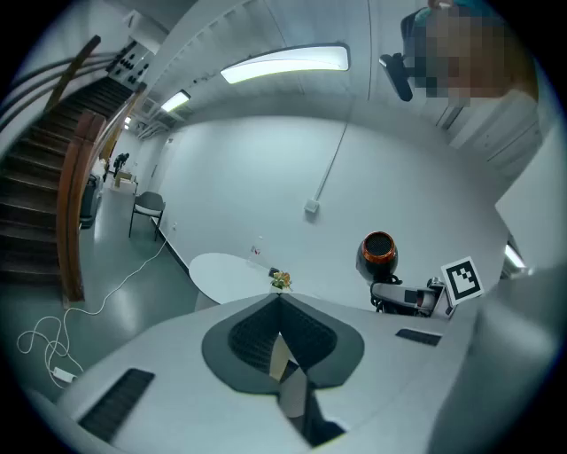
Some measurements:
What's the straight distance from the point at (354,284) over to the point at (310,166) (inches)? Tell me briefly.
The point at (310,166) lies at a distance from the point at (354,284) of about 38.3 inches.
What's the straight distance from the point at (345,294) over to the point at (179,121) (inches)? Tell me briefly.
The point at (179,121) lies at a distance from the point at (345,294) of about 180.6 inches.
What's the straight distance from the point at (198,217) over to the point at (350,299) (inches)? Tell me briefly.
The point at (350,299) lies at a distance from the point at (198,217) of about 71.0 inches.
